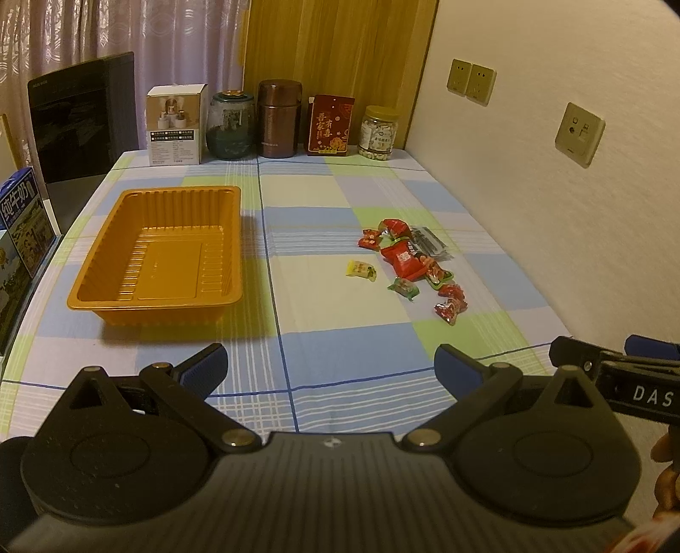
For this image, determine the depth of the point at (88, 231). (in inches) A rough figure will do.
The point at (88, 231) appears at a camera distance of 18 inches.
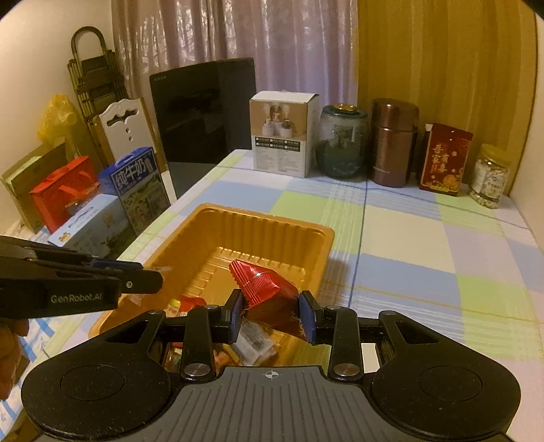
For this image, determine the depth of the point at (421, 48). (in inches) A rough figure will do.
The point at (421, 48) appears at a camera distance of 15 inches.
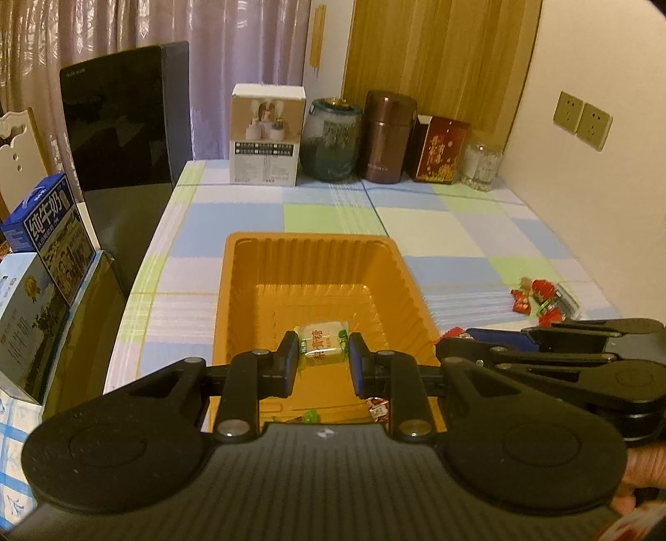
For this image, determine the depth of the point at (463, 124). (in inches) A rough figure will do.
The point at (463, 124) appears at a camera distance of 24 inches.
